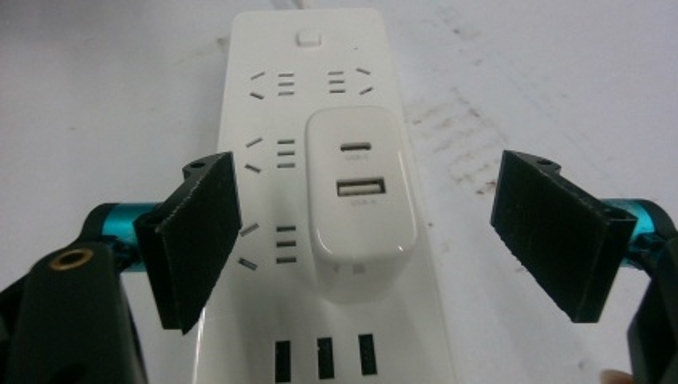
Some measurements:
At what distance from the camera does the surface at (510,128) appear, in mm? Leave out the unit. 201
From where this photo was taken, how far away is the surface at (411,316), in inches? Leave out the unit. 4.8
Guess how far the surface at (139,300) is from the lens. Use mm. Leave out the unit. 150
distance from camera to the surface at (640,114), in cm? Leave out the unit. 20.9
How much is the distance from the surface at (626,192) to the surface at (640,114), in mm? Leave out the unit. 63
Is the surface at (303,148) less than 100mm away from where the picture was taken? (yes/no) no
